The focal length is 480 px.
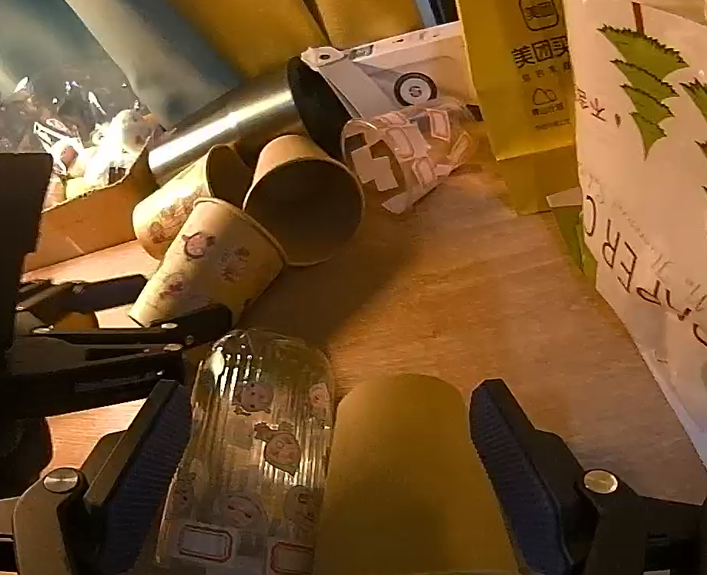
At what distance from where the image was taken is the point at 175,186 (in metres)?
0.324

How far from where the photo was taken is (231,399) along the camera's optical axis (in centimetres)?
17.5

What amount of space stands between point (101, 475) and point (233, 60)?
0.368m

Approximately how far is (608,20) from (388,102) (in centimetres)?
21.3

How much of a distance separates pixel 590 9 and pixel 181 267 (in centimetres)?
22.9

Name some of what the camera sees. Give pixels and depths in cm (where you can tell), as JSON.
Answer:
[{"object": "table", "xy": [454, 287], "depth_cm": 25.4}, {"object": "clear cup", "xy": [253, 448]}]

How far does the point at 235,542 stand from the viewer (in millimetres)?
137

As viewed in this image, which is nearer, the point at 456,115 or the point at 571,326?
the point at 571,326

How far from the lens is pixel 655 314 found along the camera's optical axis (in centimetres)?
15.7

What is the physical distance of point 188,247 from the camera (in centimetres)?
25.2

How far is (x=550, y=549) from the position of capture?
0.227 ft

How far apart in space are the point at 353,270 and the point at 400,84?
0.498 feet

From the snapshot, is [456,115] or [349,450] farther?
[456,115]

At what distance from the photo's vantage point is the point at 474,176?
1.014 feet

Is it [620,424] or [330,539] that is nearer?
[330,539]

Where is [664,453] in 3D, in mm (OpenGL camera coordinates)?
(126, -68, -153)

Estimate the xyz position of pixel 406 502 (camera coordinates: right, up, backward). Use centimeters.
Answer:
(1.6, -6.2, -12.7)

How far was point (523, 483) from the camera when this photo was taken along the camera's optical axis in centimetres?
8.4
